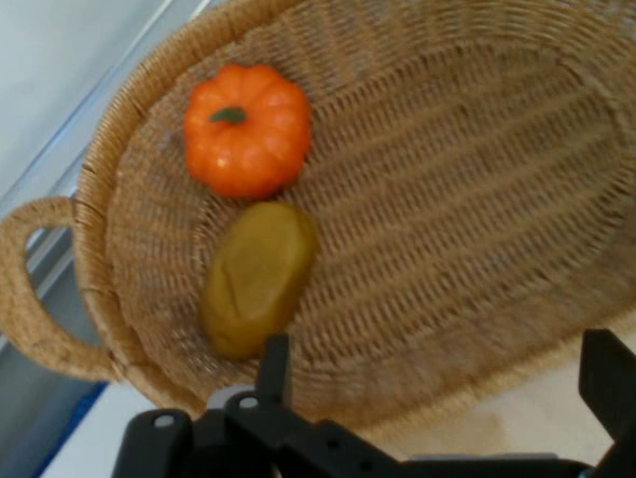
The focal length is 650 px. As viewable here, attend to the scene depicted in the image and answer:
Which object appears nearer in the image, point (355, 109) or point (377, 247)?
point (377, 247)

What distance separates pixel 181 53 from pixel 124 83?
0.128ft

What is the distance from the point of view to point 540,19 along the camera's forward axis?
41.0cm

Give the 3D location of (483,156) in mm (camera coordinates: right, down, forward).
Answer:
(101, -50, 399)

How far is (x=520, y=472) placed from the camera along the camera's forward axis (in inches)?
4.14

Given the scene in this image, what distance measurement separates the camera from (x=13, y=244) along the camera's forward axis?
0.32 meters

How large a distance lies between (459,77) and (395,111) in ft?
0.15

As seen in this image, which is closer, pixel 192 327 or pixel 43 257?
pixel 192 327

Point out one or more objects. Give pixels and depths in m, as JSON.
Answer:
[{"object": "potato", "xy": [258, 277], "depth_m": 0.341}]

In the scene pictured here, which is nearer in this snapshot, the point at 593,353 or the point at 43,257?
the point at 593,353

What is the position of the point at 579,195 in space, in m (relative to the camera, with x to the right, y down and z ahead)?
(0.149, -0.025, 0.377)

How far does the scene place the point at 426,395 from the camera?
0.32 meters

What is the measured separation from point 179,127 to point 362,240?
141 mm

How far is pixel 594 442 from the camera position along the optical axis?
337 mm

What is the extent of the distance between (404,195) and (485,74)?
3.79 inches

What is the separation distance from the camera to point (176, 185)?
16.82 inches

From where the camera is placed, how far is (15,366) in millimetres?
516

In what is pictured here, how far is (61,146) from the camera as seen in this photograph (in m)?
0.50
